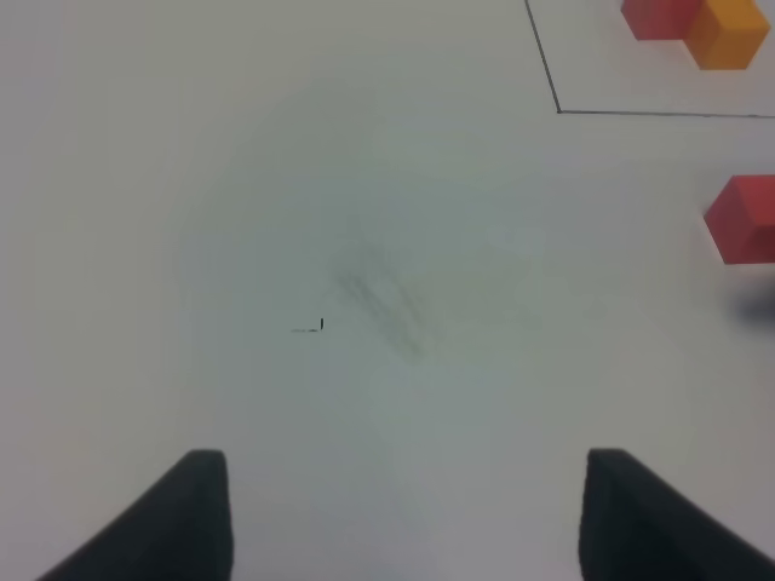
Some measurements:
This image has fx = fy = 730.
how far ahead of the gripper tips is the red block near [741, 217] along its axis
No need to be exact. ~341 millimeters.
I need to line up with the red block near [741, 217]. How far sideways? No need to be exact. 215 millimeters to the right.
